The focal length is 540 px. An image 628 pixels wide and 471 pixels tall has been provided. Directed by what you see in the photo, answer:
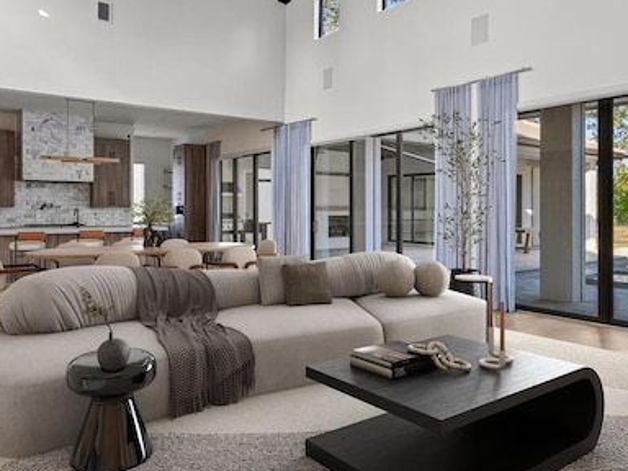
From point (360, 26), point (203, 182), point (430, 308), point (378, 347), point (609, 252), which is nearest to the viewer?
point (378, 347)

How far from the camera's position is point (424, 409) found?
2.07 meters

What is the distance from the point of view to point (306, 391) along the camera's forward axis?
3.38m

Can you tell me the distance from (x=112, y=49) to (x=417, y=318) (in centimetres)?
608

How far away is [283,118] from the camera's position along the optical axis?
9.34m

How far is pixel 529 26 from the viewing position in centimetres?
567

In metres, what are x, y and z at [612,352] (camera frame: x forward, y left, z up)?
(4.36, -2.32, -0.91)

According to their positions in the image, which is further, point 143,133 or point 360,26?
point 143,133

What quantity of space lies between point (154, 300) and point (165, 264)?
2.03 meters

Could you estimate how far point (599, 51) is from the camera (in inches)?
201

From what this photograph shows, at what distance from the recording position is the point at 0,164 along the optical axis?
9134 millimetres

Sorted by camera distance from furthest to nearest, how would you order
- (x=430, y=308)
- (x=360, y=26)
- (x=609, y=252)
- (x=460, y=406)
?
(x=360, y=26) → (x=609, y=252) → (x=430, y=308) → (x=460, y=406)

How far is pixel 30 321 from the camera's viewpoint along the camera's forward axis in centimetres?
303

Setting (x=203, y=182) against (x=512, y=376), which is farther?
(x=203, y=182)

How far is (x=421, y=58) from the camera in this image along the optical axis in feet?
22.6

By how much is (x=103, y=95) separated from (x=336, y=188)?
3782 mm

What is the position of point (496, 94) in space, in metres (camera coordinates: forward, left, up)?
(5.95, -1.99, 1.56)

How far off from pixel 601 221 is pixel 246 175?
22.7ft

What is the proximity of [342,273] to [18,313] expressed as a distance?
7.72 ft

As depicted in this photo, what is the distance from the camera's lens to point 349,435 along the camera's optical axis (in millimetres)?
2570

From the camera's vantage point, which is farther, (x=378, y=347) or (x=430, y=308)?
(x=430, y=308)

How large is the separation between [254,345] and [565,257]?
3894 mm

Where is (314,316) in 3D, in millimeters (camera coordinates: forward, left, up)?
(3746, -1, -548)
